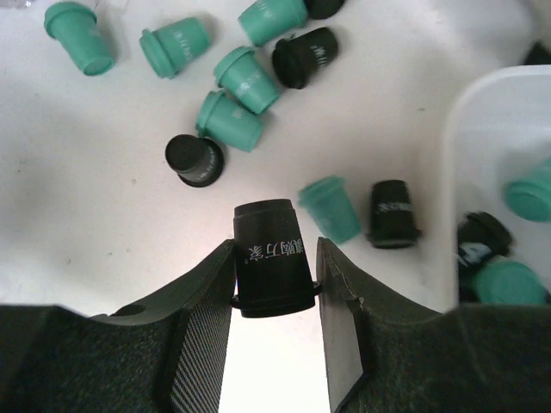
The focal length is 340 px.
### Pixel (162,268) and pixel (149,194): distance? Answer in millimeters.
56

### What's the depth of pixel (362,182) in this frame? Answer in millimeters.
246

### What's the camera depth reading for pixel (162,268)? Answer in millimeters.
245

